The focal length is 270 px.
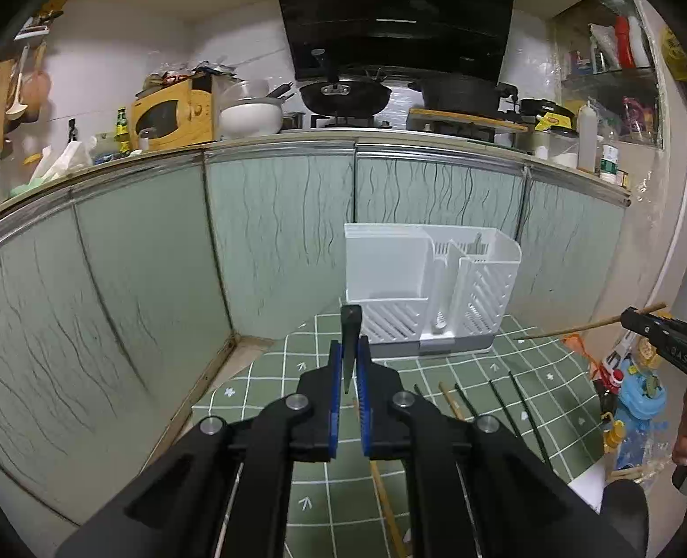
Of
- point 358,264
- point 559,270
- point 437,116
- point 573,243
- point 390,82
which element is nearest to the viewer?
point 358,264

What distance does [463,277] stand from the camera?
0.33 metres

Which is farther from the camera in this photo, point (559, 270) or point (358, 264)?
point (559, 270)

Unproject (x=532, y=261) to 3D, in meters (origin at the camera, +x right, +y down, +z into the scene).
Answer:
(0.537, -0.052, 0.639)

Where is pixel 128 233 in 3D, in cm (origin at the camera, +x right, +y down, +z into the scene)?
(-48.0, -10.4, 46.5)

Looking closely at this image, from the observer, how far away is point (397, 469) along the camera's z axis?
0.776 ft

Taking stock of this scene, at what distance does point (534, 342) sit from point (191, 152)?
0.95m

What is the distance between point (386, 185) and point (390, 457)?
657mm

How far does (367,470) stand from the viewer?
0.24 m

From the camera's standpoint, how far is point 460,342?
37.7 cm

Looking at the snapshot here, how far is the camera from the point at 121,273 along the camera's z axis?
0.46 m

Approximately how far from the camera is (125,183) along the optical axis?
0.43 m

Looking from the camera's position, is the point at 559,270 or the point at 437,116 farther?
the point at 437,116

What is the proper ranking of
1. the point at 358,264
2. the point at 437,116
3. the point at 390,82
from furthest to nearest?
1. the point at 390,82
2. the point at 437,116
3. the point at 358,264

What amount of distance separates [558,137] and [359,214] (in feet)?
2.18

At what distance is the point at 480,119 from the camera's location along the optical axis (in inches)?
25.84

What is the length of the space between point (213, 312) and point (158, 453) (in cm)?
51.0

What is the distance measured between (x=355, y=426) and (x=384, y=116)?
3.890 feet

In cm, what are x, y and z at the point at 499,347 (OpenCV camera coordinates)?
(26.9, 11.8, 40.4)

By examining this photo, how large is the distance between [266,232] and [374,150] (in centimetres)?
38.0

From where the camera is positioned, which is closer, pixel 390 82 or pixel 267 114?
pixel 267 114

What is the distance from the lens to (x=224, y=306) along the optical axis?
917mm

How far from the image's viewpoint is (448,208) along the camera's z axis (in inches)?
25.34
